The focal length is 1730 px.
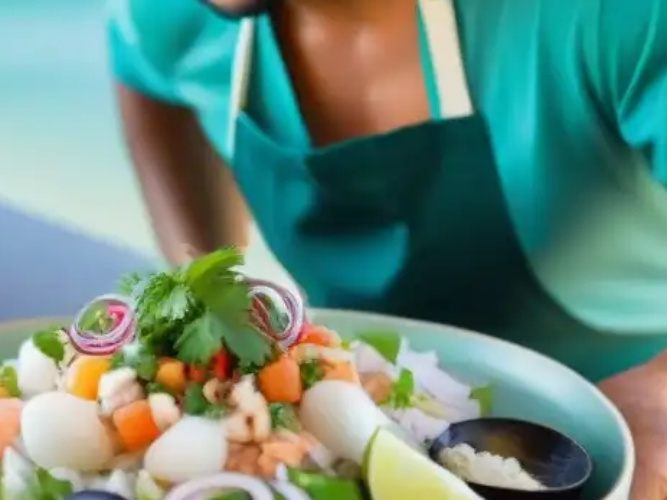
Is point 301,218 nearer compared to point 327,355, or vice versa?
point 327,355

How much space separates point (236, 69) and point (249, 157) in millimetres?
87

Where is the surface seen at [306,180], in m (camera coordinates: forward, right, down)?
(1.61, -0.03, -0.06)

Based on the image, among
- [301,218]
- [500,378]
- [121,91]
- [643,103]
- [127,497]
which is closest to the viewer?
[127,497]

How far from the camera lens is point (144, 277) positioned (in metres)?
1.01

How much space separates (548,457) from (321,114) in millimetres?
769

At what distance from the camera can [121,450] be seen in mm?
878

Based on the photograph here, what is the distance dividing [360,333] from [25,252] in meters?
0.81

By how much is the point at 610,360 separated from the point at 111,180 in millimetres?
9503

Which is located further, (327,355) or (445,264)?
(445,264)

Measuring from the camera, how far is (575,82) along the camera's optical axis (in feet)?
4.67

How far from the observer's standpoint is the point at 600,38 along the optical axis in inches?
54.0

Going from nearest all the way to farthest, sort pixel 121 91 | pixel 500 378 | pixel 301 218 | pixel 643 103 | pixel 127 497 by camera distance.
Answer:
pixel 127 497 < pixel 500 378 < pixel 643 103 < pixel 301 218 < pixel 121 91

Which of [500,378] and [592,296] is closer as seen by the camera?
[500,378]

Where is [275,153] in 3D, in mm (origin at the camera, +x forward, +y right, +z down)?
(1619, -54, -91)

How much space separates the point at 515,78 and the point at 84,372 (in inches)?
26.2

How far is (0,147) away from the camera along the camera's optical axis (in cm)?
1185

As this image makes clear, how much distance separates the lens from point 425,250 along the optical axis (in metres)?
1.58

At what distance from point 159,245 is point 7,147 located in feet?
33.3

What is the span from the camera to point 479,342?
44.9 inches

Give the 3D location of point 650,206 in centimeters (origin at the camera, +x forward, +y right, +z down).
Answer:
(155, 28, -4)

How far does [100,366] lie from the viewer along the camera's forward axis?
2.97 feet

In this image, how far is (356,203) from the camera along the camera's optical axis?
5.23ft
